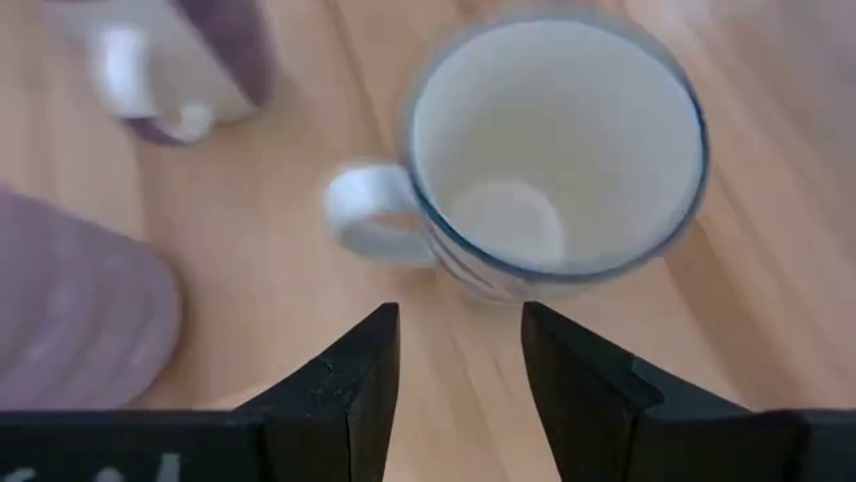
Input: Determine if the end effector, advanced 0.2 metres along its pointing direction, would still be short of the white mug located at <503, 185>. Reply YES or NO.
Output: NO
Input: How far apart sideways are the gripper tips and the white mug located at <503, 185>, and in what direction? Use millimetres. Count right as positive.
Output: 31
